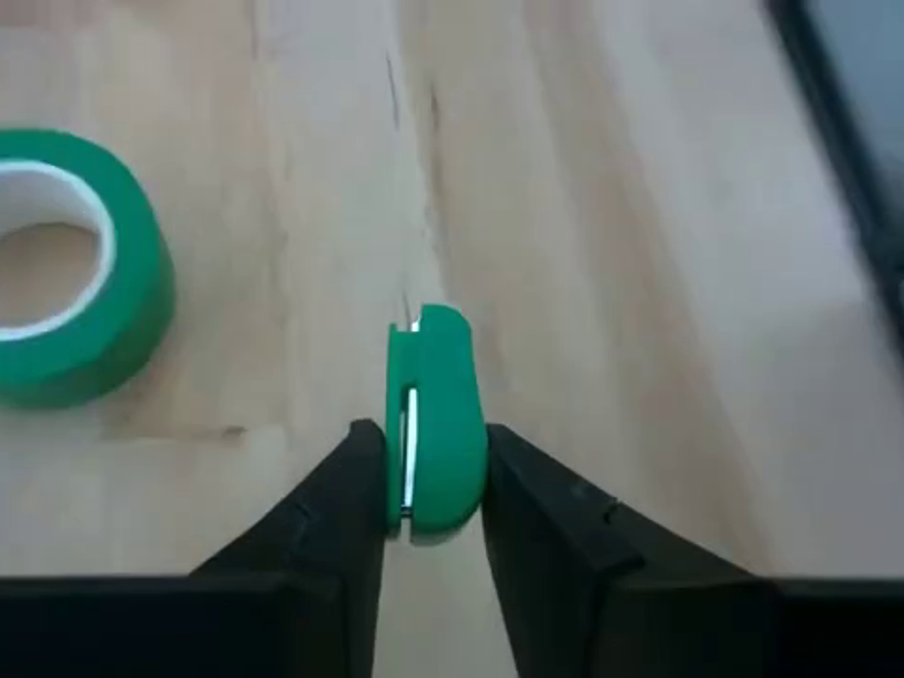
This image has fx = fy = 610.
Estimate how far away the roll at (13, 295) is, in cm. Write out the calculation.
Actual size: about 6.0 cm
Edge pixels: (13, 130), (13, 403)
Size in the image = 403 - 130 = 273 px
Depth = focal length * actual size / size in the image = 610 * 6.0 / 273 = 13.4 cm
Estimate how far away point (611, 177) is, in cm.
18.7
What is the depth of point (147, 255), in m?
0.131
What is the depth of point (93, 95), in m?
0.164
